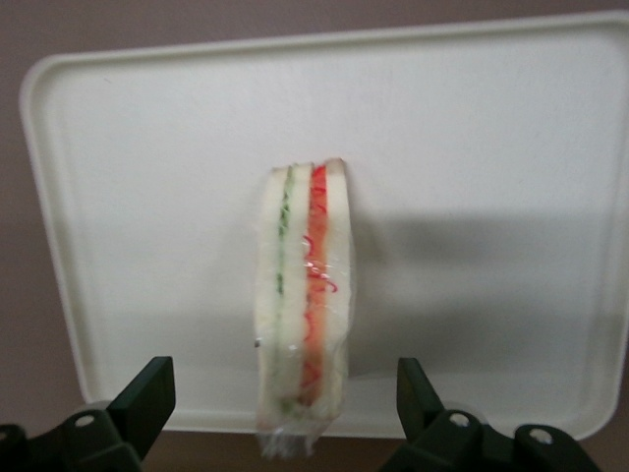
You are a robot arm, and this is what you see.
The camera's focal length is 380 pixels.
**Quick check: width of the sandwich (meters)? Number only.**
0.049

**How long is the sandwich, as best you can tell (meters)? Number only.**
0.155

